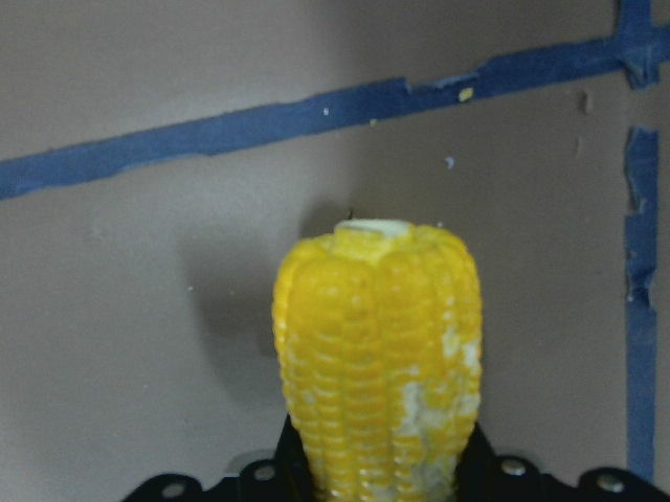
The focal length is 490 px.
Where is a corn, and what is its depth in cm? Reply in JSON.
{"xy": [378, 303], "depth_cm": 10.5}
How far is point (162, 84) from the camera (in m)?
0.13
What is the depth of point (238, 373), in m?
0.15
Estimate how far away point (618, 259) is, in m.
0.15
